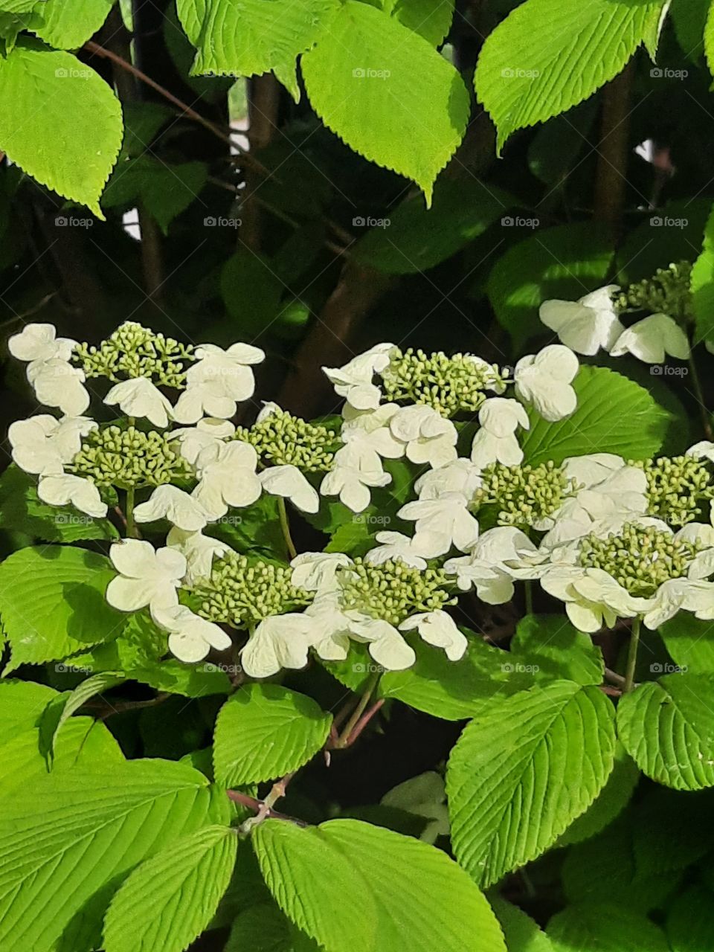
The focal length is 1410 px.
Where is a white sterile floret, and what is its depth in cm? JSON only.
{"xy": [47, 442], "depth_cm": 46.4}
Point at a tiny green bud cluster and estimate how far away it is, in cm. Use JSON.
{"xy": [441, 380], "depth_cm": 48.0}
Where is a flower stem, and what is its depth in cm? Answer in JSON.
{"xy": [632, 655], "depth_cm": 45.0}
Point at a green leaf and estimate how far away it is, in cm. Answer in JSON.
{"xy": [526, 774], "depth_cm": 42.5}
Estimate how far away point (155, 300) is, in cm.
67.3
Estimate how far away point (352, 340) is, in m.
0.638
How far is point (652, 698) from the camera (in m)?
0.439
